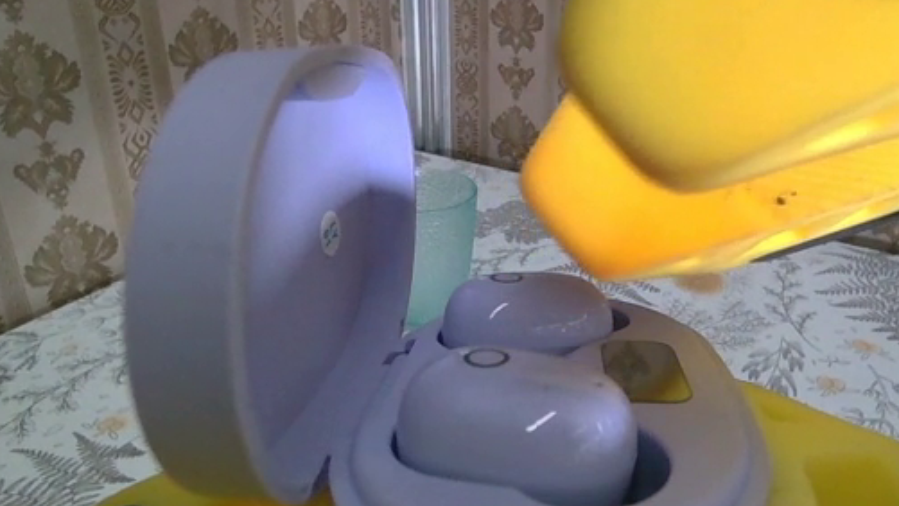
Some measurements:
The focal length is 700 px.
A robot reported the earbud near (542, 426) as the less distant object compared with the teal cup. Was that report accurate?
yes

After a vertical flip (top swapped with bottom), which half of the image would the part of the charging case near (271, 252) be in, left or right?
left

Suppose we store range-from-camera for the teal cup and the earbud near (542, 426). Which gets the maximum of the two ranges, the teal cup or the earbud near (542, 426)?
the teal cup

